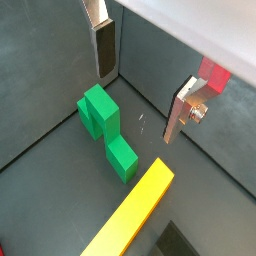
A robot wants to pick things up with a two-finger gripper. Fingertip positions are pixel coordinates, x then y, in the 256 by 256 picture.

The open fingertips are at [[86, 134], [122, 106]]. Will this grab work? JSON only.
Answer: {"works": true}

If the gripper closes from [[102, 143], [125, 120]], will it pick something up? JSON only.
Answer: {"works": true}

